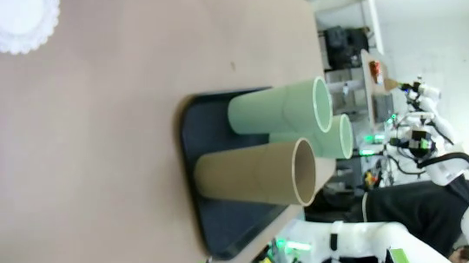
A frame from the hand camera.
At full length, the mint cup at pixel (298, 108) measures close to seven inches.
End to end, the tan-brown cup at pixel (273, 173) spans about seven inches.
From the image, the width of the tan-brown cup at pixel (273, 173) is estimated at three inches.
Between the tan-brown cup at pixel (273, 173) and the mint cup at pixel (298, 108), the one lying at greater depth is the mint cup.
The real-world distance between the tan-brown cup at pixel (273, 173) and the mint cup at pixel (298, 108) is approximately five inches.
